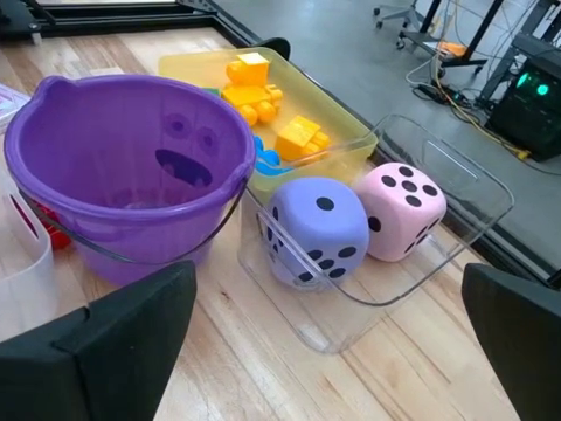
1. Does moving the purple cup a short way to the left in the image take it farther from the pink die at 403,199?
yes
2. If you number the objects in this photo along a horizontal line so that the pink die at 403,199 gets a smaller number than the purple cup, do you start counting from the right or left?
right
